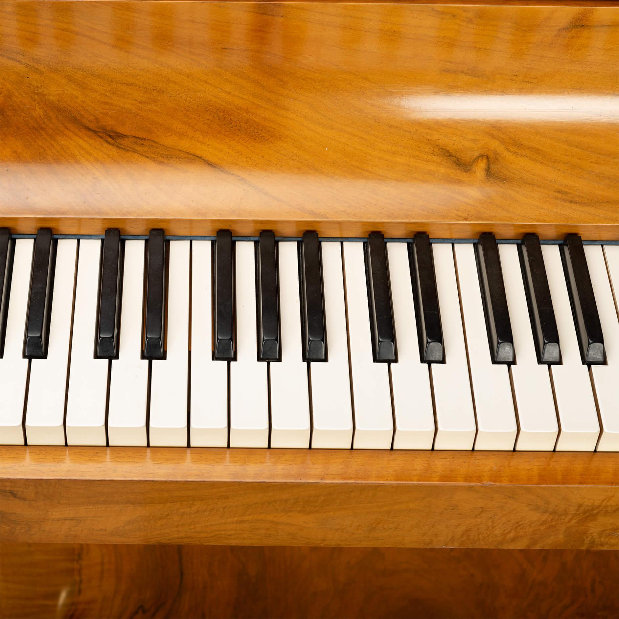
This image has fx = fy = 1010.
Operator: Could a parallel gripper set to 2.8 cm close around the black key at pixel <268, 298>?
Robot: yes
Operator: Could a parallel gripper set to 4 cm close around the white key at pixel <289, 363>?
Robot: yes
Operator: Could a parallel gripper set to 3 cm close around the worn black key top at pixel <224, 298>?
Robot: yes
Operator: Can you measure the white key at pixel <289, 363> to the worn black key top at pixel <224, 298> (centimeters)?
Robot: approximately 5.7 cm
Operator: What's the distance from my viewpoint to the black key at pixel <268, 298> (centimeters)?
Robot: approximately 61.4 cm
